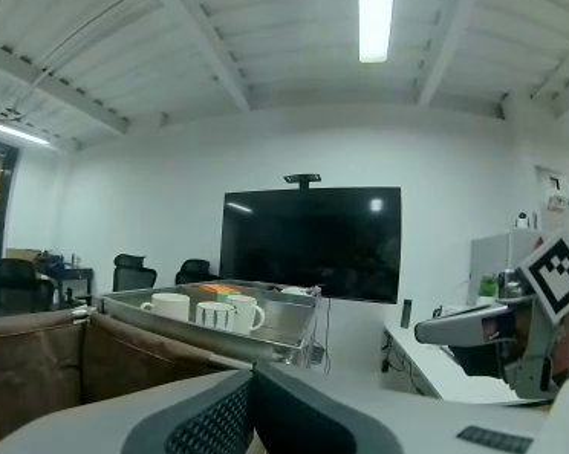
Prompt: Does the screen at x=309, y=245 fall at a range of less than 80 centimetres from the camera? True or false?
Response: false

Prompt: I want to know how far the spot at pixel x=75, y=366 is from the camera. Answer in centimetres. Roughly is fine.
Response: ~28 centimetres

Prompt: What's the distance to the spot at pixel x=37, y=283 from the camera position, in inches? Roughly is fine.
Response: ~34 inches

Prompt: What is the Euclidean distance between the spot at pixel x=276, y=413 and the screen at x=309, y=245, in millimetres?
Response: ~1398 millimetres

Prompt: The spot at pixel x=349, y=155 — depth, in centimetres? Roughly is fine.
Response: ~200 centimetres

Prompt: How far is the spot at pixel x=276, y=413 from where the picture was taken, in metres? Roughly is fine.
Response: ~0.08 metres

